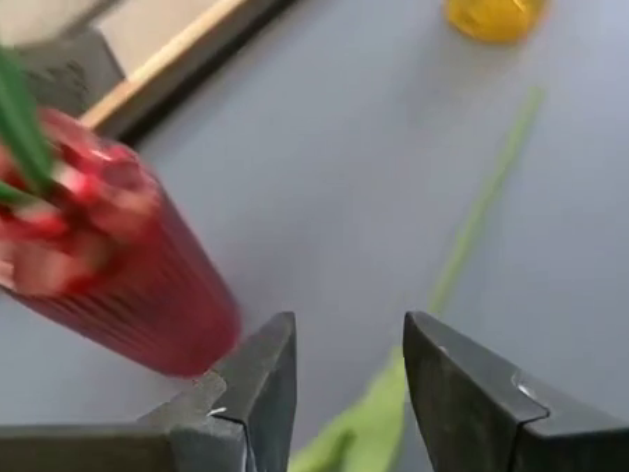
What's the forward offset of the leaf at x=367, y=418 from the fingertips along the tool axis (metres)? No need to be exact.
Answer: About 0.07 metres, forward only.
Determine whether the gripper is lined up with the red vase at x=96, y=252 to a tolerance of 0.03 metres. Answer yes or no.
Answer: no
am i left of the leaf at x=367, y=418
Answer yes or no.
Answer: yes
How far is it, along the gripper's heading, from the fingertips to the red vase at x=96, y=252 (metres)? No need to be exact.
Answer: 0.01 metres or so.
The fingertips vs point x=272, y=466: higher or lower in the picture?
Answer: In the picture, the fingertips appear higher than point x=272, y=466.
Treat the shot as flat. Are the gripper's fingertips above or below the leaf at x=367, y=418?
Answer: The gripper's fingertips appear above the leaf at x=367, y=418 in the shot.
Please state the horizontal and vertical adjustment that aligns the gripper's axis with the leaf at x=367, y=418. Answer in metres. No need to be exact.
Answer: Move 0.02 metres to the right and 0.08 metres down.
